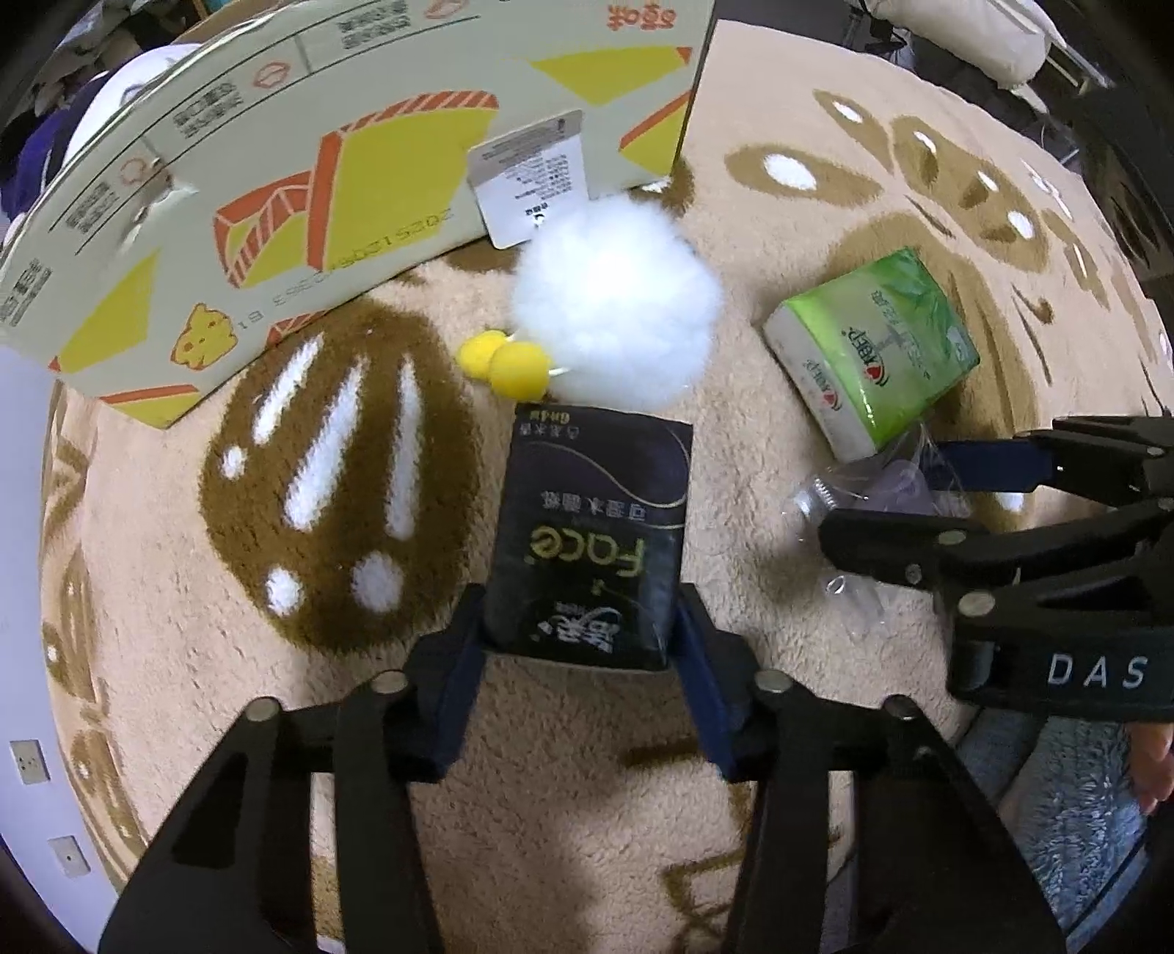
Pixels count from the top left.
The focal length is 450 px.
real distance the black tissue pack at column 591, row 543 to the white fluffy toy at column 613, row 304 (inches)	2.1
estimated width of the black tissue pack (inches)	1.7
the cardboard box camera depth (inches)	3.4
